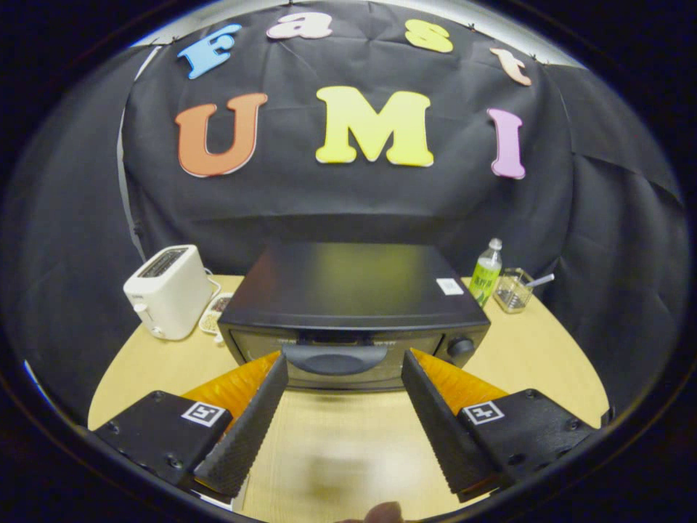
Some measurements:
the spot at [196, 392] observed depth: 0.076 metres
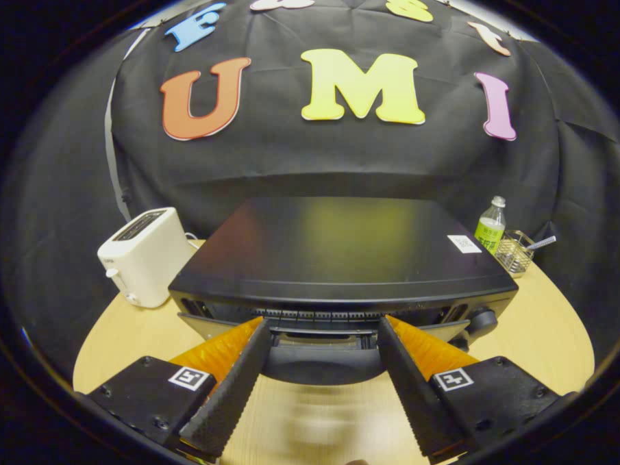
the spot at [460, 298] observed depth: 0.130 metres
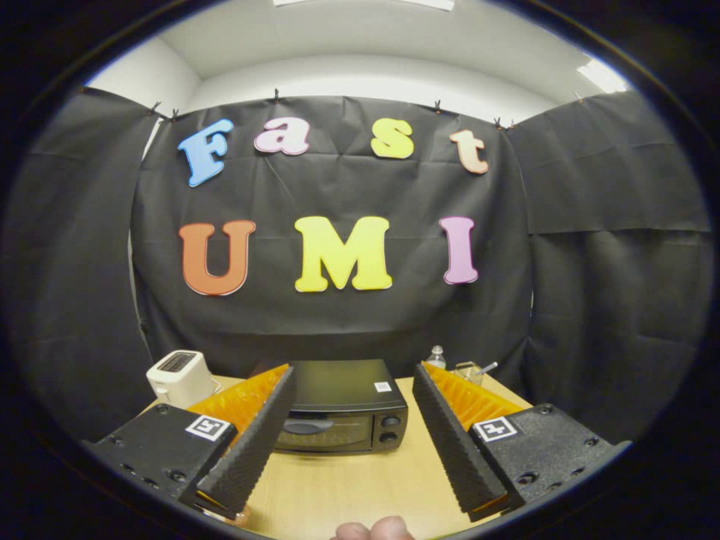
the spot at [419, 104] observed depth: 0.916 metres
